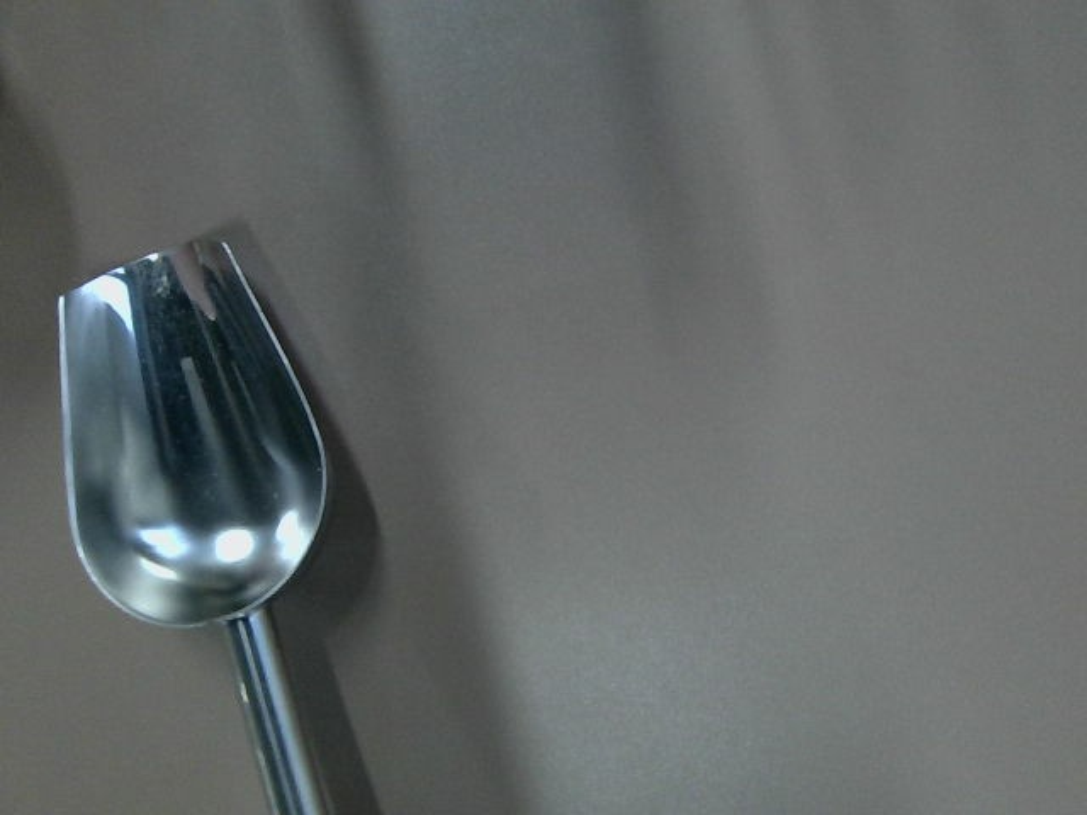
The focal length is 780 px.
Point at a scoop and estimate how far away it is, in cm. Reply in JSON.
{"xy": [194, 450], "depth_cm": 29.2}
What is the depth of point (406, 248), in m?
0.31
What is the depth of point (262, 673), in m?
0.28
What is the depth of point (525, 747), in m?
0.32
